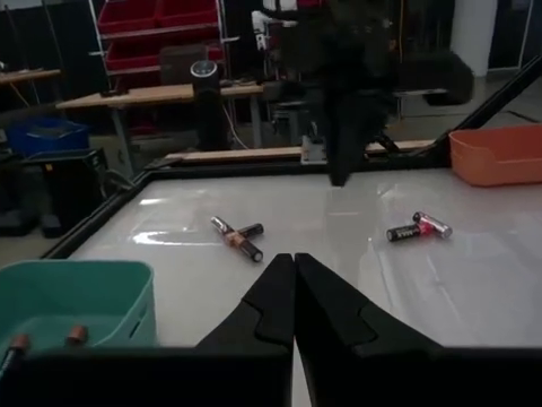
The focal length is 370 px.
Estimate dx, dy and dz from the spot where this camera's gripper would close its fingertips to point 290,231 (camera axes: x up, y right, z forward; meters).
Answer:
(-0.015, 0.019, 0.355)

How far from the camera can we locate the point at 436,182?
0.567 m

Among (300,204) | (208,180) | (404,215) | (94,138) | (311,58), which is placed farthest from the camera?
(94,138)

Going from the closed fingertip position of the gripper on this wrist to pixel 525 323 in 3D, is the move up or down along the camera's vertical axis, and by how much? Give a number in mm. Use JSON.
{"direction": "down", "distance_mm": 75}

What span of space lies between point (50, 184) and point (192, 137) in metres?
1.390

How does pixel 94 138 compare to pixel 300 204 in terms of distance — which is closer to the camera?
pixel 300 204

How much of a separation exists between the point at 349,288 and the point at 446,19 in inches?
218.04

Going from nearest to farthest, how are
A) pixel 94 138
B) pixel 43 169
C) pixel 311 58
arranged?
pixel 311 58 < pixel 43 169 < pixel 94 138

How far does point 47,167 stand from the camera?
218.3cm

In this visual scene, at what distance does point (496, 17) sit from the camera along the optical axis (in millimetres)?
4545

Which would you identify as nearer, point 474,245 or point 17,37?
point 474,245

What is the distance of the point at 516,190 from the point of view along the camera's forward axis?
1.694ft

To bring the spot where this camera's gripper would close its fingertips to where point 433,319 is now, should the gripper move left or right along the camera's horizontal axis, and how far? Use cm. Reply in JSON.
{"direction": "right", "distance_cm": 12.8}

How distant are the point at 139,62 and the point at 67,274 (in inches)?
138.35

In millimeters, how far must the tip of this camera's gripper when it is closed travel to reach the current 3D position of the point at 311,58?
223

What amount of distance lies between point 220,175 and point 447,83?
46.5 cm

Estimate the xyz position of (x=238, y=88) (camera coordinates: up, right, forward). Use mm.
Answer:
(855, -243, 2729)

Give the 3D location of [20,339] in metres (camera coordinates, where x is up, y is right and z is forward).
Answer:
(-0.116, -0.214, 0.300)

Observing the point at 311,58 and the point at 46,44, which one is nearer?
the point at 311,58

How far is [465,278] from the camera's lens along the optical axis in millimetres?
351

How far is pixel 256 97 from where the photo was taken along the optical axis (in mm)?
2992

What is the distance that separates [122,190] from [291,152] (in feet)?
1.064

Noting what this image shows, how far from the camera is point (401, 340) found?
0.059 meters

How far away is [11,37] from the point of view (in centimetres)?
369.4

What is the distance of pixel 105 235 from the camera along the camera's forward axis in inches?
19.29

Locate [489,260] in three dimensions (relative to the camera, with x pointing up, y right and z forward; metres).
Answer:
(-0.057, 0.220, 0.374)

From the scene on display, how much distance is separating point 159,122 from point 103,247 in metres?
3.103
